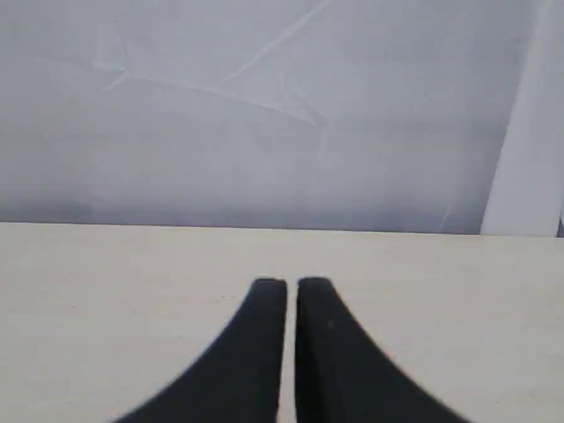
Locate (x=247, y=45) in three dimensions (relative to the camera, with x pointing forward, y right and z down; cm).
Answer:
(63.7, -3.9, -18.8)

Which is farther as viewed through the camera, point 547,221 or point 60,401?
point 547,221

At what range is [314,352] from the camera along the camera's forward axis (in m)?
0.087

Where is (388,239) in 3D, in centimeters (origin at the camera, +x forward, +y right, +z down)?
(68.3, 12.9, 3.3)

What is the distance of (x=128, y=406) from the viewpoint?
0.405 m

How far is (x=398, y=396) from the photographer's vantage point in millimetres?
74

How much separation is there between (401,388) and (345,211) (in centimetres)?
64.4

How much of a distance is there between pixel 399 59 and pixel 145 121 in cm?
30.4

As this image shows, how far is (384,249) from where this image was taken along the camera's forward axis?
0.652 meters

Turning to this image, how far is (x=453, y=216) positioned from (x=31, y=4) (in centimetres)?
55.1

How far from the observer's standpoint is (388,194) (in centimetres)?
70.5

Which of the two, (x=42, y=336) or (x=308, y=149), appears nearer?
(x=42, y=336)

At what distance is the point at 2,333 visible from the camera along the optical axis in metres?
0.478

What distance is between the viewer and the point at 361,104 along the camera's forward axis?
0.660 meters

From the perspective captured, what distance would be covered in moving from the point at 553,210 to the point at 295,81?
34.0 centimetres

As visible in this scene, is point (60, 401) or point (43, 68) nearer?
point (60, 401)

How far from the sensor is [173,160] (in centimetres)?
69.2

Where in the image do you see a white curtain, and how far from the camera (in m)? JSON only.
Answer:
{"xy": [193, 106], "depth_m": 0.665}
